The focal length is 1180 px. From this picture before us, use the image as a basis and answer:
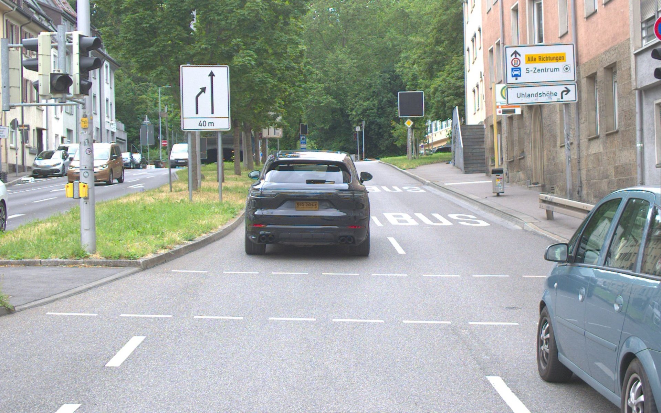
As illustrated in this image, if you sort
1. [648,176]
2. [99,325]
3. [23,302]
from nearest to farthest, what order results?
[99,325], [23,302], [648,176]

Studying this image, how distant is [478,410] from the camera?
830 centimetres

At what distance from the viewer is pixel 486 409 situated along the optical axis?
26.9ft

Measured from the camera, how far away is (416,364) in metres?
10.1

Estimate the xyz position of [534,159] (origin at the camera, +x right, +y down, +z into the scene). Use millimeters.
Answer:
(6766, -1389, 38653)

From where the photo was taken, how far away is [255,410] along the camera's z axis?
8.02 metres

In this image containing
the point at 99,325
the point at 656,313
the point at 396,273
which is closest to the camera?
the point at 656,313

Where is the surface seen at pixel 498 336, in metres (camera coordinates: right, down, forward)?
(1.67, 1.31, 11.58)

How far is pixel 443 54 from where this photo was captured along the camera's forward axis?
259ft

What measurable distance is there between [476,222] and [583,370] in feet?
60.2

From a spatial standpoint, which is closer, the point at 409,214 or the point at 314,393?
the point at 314,393

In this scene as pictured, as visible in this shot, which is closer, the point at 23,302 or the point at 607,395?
the point at 607,395

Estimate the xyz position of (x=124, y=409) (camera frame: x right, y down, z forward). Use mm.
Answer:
(-1381, 1387, 7973)

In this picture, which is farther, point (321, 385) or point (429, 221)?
point (429, 221)

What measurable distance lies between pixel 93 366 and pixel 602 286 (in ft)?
13.6

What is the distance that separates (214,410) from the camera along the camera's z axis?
7.99 meters

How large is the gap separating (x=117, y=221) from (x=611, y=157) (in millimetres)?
12740

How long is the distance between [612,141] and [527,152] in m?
12.5

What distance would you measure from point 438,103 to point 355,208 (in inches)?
2347

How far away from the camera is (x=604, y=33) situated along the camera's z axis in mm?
29202

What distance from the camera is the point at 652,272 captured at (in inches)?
292

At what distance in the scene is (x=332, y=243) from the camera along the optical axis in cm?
1760

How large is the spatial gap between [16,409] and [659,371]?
4.15m
